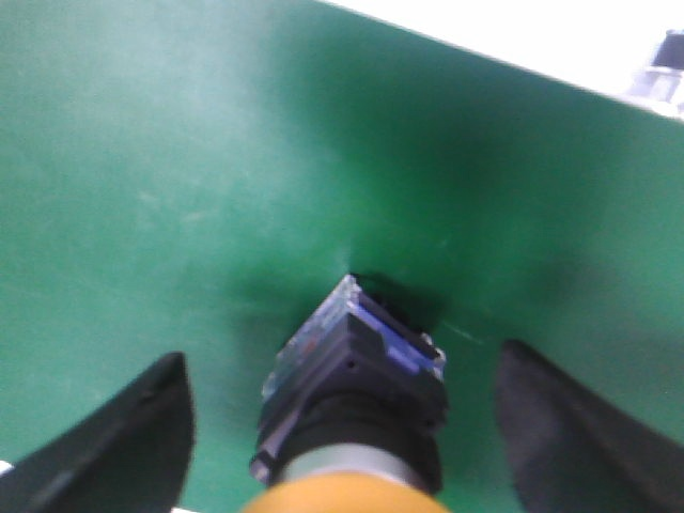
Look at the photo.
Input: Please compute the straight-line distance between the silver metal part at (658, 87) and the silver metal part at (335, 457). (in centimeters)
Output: around 15.1cm
